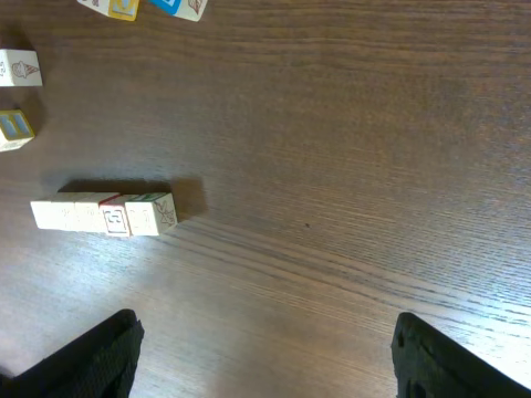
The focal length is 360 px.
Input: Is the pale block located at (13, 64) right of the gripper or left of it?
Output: left
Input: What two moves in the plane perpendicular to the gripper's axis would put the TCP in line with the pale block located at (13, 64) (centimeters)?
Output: 22.1 centimeters to the left, 4.8 centimeters up
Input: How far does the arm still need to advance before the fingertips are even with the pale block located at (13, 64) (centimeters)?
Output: 25.8 centimeters
